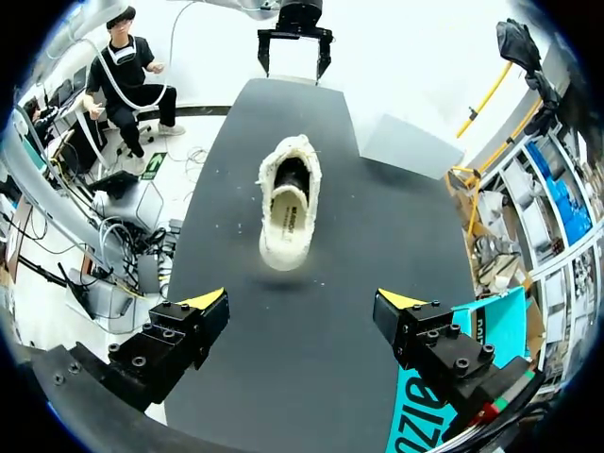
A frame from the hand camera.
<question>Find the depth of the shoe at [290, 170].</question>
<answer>32.5 centimeters.</answer>
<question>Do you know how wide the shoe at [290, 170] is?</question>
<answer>7.6 centimeters.</answer>
